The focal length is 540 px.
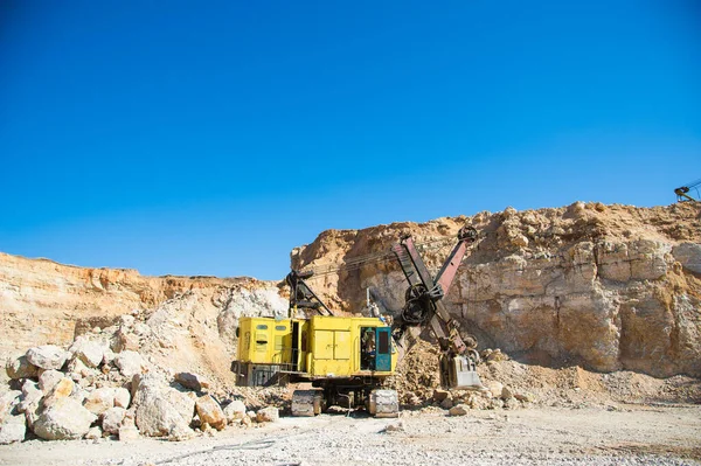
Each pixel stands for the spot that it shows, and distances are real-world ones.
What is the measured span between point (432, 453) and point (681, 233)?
575 inches

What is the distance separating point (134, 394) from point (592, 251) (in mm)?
14260

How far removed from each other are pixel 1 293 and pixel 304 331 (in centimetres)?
2251

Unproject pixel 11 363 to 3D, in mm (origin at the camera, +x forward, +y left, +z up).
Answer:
(11562, 7305, -2816)

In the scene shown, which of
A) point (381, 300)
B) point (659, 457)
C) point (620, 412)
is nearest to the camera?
point (659, 457)

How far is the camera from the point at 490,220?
2156cm

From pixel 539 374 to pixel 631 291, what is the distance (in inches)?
153

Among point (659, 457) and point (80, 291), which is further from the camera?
point (80, 291)

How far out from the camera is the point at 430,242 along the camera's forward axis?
2236cm

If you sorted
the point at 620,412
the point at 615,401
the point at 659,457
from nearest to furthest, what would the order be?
the point at 659,457, the point at 620,412, the point at 615,401

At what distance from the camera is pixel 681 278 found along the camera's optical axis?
1648cm

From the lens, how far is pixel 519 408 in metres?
13.2

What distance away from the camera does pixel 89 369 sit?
11680 millimetres

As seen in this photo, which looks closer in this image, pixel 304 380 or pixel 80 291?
pixel 304 380

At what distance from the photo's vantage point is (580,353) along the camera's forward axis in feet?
54.5

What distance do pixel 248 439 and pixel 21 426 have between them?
3899 mm

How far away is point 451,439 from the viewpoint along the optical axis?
895 cm

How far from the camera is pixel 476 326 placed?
19.3 m

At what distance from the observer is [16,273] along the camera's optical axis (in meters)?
28.9

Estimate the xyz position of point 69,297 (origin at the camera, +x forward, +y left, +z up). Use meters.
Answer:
(30.23, 15.81, -3.62)

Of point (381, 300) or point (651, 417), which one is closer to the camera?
point (651, 417)

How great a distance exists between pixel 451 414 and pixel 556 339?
687cm

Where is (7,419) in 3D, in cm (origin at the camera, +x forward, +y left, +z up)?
(942, 601, -328)
